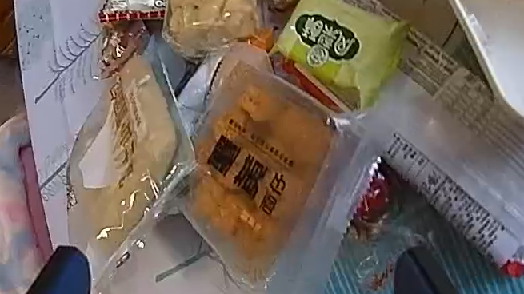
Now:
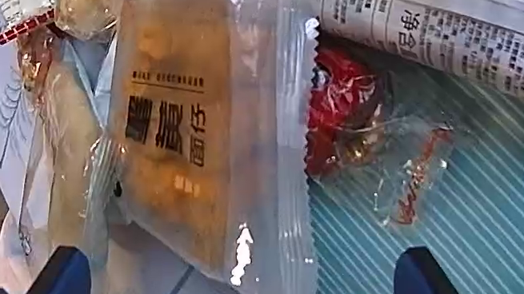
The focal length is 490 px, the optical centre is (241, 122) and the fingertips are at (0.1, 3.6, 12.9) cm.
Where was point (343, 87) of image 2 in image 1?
[373, 194]
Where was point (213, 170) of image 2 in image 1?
[276, 220]
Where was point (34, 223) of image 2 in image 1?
[85, 182]
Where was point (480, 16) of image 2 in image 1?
[474, 196]
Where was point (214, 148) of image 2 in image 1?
[282, 207]
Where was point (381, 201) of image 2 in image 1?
[362, 269]
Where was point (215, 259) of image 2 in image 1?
[257, 274]
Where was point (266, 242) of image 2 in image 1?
[294, 278]
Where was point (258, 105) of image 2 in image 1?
[326, 197]
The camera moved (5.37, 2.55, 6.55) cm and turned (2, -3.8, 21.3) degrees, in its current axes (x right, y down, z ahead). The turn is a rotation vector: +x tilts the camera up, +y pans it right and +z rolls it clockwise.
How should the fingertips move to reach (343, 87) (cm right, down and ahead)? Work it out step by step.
Match in image 1: (373, 194)
Lens distortion: small
Corrected for the turn = (373, 194) rotated by (-2, 3.8, -21.3) degrees = (429, 152)
Parallax in x = 429 − 343 = 86 px
Pixels from centre = 429 − 241 = 188 px
Depth = (focal length × move right − pixels from centre × move ahead) ÷ parallax = (490 × 5.37 − 188 × 6.55) ÷ 86 = (2631.3 − 1231.4) ÷ 86 = 1399.9 ÷ 86 = 16.3 cm
Right of the camera = (x − centre x) × depth ÷ focal length = (343 − 241) × 16.3 ÷ 490 = 3.4 cm
Down from the camera = (y − centre y) × depth ÷ focal length = (87 − 122) × 16.3 ÷ 490 = -1.2 cm
Offset = (right, down, depth) − fingertips = (3.4, -1.2, 16.3) − (0.1, 3.6, 12.9) = (3.3, -4.8, 3.4) cm
Would the fingertips close on that exact spot? no
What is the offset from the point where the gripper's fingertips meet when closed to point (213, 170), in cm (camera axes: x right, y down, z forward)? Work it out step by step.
Match in image 1: (276, 220)
Lens distortion: small
Corrected for the turn = (276, 220) rotated by (-2, 3.8, -21.3) degrees = (346, 213)
Parallax in x = 346 − 213 = 133 px
Pixels from centre = 346 − 241 = 105 px
Depth = (focal length × move right − pixels from centre × move ahead) ÷ parallax = (490 × 5.37 − 105 × 6.55) ÷ 133 = (2631.3 − 687.75) ÷ 133 = 1943.55 ÷ 133 = 14.6 cm
Right of the camera = (x − centre x) × depth ÷ focal length = (213 − 241) × 14.6 ÷ 490 = -0.8 cm
Down from the camera = (y − centre y) × depth ÷ focal length = (170 − 122) × 14.6 ÷ 490 = 1.4 cm
Offset = (right, down, depth) − fingertips = (-0.8, 1.4, 14.6) − (0.1, 3.6, 12.9) = (-0.9, -2.2, 1.7) cm
Would the fingertips close on that exact spot? no
